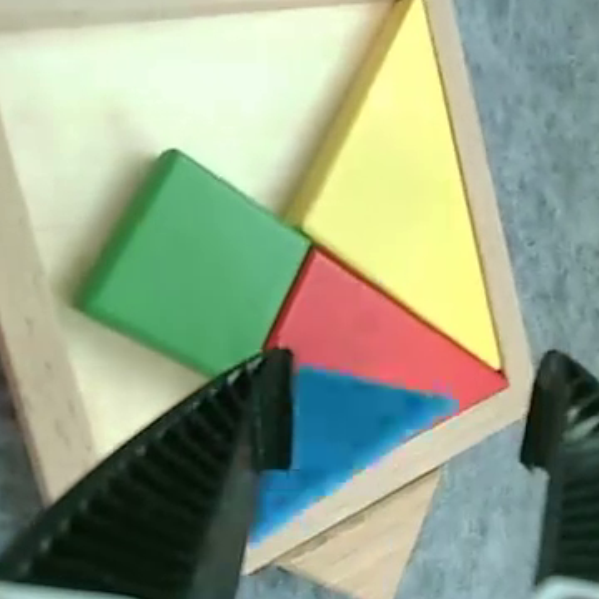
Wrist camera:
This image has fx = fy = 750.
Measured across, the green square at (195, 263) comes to 3.6 centimeters.
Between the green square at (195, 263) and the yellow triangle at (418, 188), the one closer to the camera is the green square.
